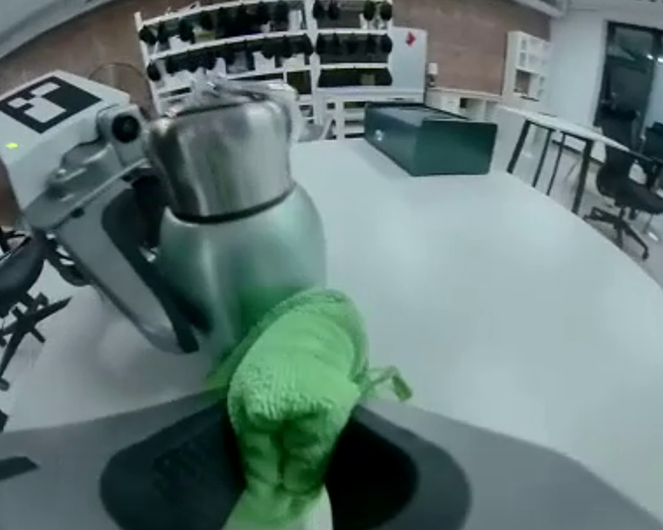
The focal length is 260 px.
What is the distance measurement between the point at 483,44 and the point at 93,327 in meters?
5.679

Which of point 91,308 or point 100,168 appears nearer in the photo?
point 100,168

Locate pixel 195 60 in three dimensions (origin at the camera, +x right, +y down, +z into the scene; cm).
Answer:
(-152.8, -244.0, 236.0)

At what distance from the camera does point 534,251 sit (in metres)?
0.244

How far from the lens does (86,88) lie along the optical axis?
4.11 inches

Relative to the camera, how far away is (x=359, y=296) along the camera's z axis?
203 millimetres

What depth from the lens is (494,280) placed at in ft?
0.701

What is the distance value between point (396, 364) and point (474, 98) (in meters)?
4.997

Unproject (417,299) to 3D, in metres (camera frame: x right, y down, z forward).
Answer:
(0.065, 0.027, 0.200)

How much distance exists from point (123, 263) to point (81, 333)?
0.458 feet

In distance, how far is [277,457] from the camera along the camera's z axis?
0.245ft

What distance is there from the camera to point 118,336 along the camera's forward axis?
0.529 ft

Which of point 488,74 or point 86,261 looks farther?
point 488,74

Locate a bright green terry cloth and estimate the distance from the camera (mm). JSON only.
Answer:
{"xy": [291, 399], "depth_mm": 71}

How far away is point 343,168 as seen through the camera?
415 mm

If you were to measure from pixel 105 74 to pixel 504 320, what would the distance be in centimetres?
471.4

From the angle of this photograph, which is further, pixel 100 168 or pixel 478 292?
pixel 478 292

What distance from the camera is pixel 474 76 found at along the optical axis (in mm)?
3704
